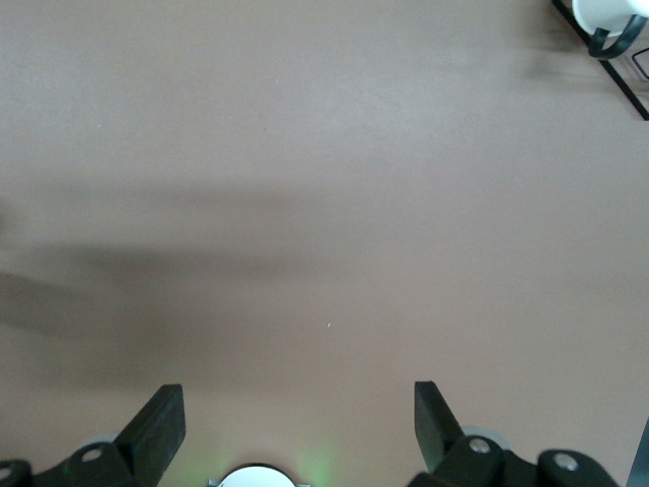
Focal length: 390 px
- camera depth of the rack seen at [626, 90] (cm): 54
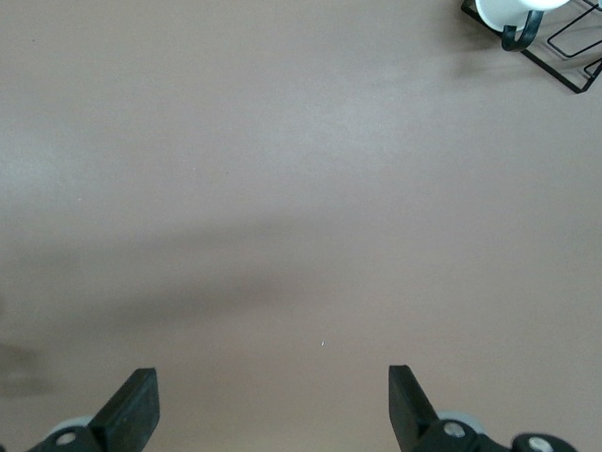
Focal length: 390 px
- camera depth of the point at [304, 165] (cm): 59
